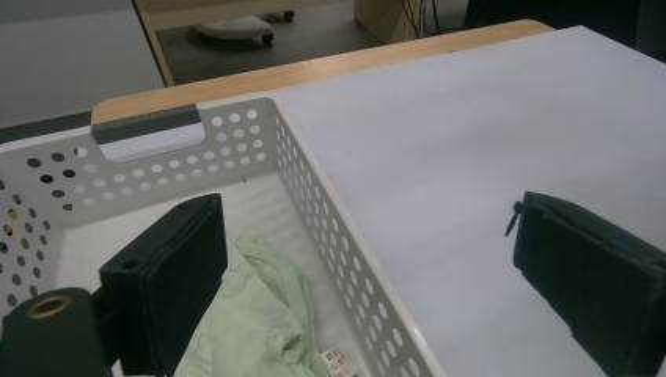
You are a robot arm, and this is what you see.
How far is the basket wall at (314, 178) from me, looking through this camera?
23.1 cm.

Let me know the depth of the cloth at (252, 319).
22.5 cm.

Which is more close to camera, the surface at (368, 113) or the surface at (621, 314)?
The surface at (621, 314).

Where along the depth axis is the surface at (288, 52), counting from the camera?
176.9 cm.

